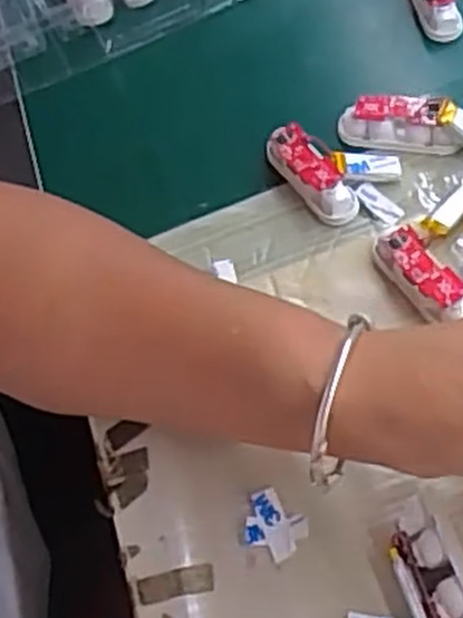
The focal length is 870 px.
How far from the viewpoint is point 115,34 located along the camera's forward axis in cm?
49.1

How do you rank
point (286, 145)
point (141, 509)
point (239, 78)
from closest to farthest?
point (141, 509) → point (286, 145) → point (239, 78)

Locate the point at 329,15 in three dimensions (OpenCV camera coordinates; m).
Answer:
(0.057, -0.172, 0.489)

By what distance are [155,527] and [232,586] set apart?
0.04 meters

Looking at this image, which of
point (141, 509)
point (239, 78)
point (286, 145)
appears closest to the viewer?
point (141, 509)

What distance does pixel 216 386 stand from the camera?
0.32 meters

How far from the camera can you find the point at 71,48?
1.636 ft

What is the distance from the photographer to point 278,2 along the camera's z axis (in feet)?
1.63

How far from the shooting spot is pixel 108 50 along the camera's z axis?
48.9 centimetres

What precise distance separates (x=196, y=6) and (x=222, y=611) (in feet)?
1.08

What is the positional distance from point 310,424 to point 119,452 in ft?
0.38

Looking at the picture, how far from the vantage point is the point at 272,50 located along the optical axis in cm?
48.1

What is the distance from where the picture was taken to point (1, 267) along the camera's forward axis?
0.35m

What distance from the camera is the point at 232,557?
0.35 metres

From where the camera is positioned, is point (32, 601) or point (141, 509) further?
point (32, 601)

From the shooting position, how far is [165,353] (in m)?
0.33

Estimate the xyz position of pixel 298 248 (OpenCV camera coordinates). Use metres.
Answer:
(0.032, -0.030, 0.413)

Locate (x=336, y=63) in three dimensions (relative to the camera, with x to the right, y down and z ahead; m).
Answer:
(0.058, -0.137, 0.469)

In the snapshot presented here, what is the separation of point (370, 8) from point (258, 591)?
0.32m

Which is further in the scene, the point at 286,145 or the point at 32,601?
the point at 32,601

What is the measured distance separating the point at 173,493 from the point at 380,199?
0.539 ft

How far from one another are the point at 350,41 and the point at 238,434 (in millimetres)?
249
